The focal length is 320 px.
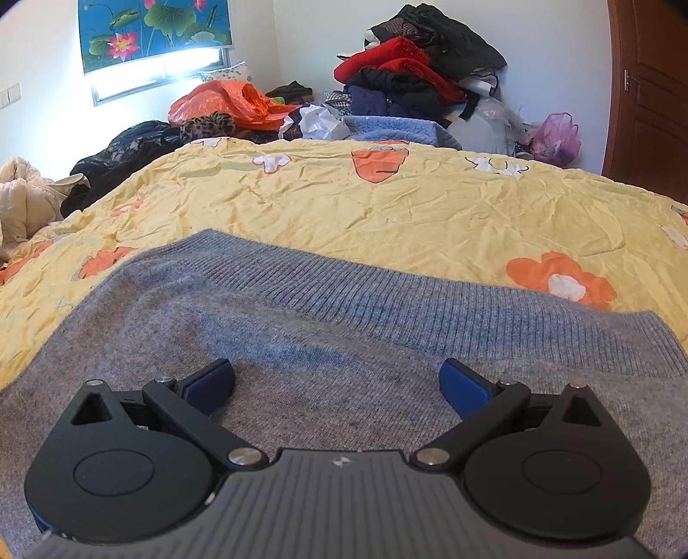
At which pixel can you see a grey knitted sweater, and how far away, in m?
(344, 326), 0.178 m

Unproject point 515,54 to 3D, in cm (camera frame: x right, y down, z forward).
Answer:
(113.1, -150.3, 141.5)

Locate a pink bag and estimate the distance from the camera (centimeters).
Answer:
[557,137], 134.9 centimeters

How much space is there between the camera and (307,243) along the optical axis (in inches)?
10.76

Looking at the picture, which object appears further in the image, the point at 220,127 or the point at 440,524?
the point at 220,127

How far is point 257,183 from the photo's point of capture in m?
0.406

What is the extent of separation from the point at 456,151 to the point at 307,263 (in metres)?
0.429

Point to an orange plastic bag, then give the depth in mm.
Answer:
[227,102], 810 mm

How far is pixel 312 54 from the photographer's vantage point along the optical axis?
216.8 centimetres

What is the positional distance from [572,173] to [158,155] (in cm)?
83.6

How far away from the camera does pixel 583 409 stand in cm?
6.7

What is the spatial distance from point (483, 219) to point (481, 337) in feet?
0.562

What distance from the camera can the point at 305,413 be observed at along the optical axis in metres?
0.126

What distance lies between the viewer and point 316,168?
17.10 inches

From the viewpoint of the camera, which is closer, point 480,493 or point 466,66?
point 480,493

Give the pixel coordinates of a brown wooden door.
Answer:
(649,86)

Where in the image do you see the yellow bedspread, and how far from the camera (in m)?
(430, 201), 0.329 m

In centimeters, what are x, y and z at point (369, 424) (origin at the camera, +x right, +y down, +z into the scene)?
(1.2, 5.6, 12.2)

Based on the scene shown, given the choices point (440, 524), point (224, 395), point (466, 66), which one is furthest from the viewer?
point (466, 66)

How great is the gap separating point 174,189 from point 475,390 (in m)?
0.486

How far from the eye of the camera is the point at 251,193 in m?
0.379

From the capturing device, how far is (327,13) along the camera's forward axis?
1865 millimetres
